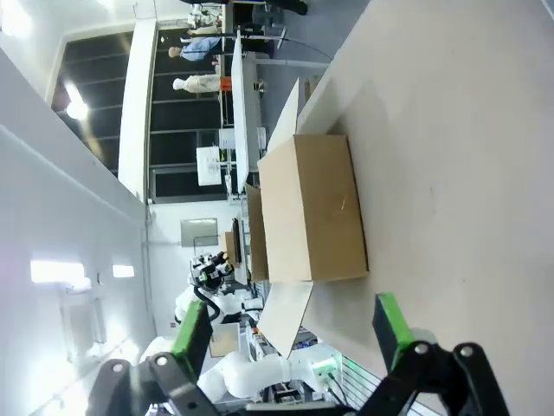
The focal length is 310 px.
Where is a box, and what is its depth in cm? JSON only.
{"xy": [310, 207], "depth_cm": 49.2}
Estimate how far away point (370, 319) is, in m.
0.502
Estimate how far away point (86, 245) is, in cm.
286.4
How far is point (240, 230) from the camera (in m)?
2.636
